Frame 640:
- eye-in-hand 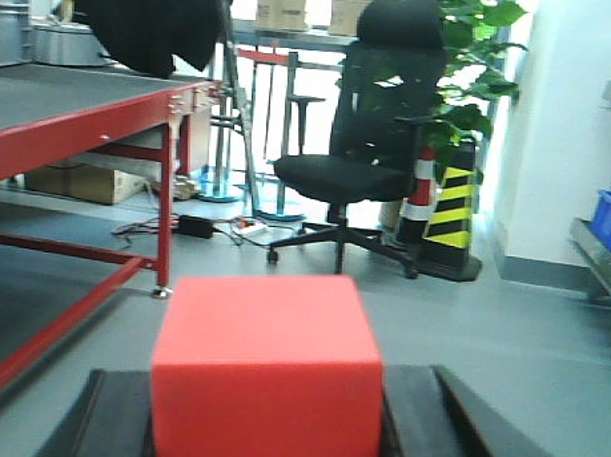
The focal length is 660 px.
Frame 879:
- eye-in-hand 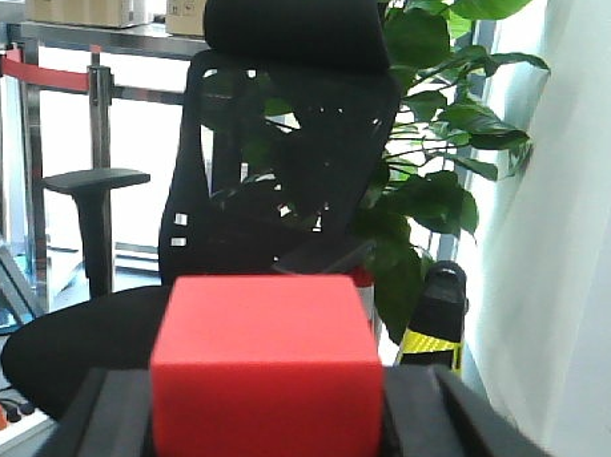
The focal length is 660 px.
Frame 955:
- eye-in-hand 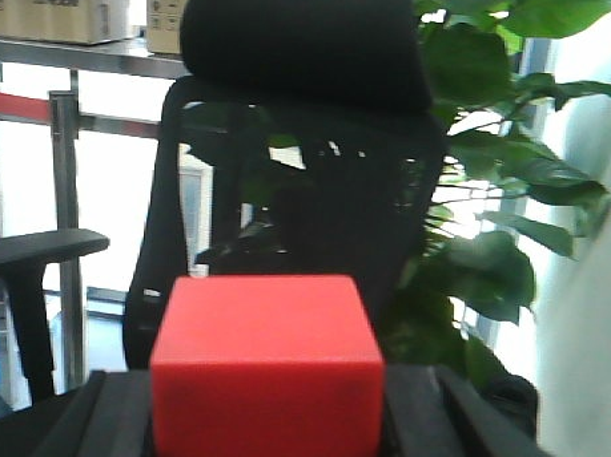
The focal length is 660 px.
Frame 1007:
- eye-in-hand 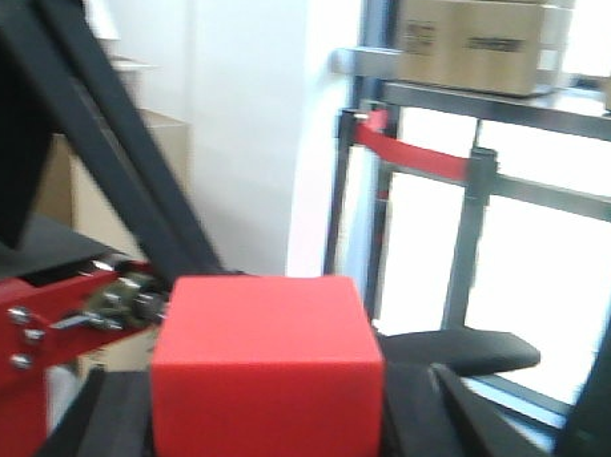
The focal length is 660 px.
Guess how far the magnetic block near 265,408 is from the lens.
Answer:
That's 0.09 meters.
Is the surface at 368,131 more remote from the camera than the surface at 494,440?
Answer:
Yes.
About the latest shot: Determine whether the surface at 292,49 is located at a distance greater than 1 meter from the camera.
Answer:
Yes.
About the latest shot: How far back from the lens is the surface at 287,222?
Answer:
1.86 meters from the camera.
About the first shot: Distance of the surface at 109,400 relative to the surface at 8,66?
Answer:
2.68 meters or so.
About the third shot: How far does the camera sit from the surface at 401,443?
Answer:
Estimated at 0.11 meters.
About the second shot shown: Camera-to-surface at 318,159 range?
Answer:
About 1.28 meters from the camera.
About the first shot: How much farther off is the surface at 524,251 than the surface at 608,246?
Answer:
It's 0.62 meters deeper.
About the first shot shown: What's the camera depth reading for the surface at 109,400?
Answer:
It's 0.10 meters away.
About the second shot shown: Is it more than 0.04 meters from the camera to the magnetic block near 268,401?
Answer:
Yes.
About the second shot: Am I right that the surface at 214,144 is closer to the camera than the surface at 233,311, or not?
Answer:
No.
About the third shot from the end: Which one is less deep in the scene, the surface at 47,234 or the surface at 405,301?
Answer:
Looks like the surface at 405,301.
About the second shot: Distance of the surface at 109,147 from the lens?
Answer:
Roughly 1.70 meters from the viewpoint.
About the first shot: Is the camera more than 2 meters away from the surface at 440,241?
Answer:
Yes.
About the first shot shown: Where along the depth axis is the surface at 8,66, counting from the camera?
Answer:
Around 2.45 meters.
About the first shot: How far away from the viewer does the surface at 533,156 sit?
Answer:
Looks like 2.81 meters.
